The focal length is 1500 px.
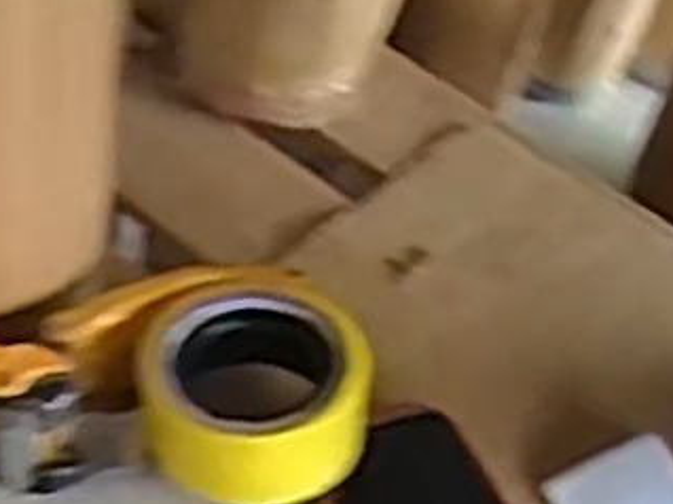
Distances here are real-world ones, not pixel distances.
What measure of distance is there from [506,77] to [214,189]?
0.555m

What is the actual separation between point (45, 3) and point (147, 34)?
0.347m

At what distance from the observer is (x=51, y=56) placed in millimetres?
558

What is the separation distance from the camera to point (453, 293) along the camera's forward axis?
762 millimetres

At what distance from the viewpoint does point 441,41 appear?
1.212 meters

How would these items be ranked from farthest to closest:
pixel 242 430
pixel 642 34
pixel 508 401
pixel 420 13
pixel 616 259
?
pixel 642 34 → pixel 420 13 → pixel 616 259 → pixel 508 401 → pixel 242 430

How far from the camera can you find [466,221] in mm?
799

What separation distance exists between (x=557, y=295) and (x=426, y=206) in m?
0.086

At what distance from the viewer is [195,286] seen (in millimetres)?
678

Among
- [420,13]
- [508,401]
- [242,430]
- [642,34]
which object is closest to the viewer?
[242,430]

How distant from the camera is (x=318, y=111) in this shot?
81.8 centimetres

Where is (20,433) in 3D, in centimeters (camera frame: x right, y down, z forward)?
(-12.9, 7.4, 60.5)

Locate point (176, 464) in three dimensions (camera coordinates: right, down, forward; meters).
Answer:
(-0.068, 0.091, 0.635)

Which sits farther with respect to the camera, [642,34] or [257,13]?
[642,34]

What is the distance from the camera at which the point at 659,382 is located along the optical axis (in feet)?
2.421

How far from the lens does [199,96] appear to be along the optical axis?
2.702 feet

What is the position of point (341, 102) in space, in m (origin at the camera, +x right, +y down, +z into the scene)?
(0.003, -0.082, 0.823)

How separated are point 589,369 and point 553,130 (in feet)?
1.900

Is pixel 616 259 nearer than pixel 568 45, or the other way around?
pixel 616 259

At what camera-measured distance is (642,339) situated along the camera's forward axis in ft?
2.464

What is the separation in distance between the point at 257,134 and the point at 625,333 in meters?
0.233

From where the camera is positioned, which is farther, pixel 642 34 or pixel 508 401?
pixel 642 34

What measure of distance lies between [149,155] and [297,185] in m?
0.084
